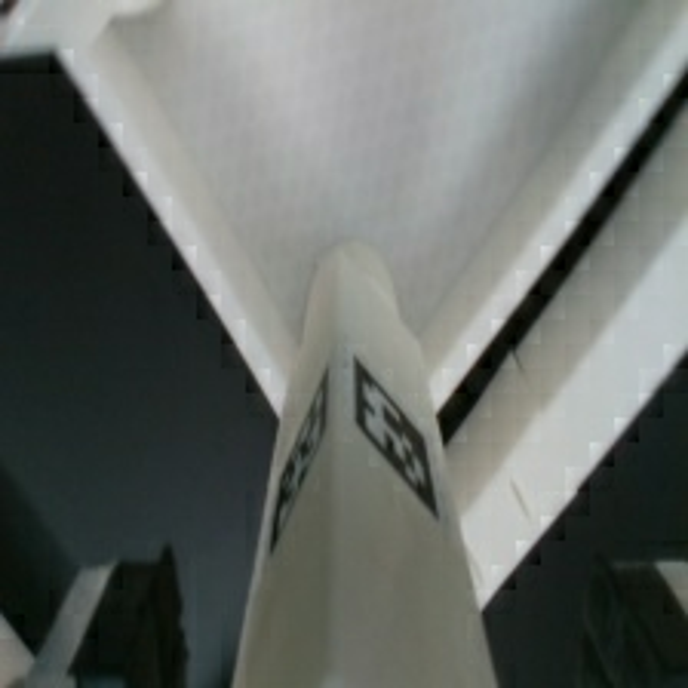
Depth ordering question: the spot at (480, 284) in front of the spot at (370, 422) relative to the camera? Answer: no
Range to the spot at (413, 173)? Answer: 17.1 cm
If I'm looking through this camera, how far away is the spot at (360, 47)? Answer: 16.3 cm
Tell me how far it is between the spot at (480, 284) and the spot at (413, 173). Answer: 3.2 cm
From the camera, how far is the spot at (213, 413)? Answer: 19.2 cm
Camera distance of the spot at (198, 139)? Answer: 16.8 cm
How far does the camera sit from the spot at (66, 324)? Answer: 18.5 cm
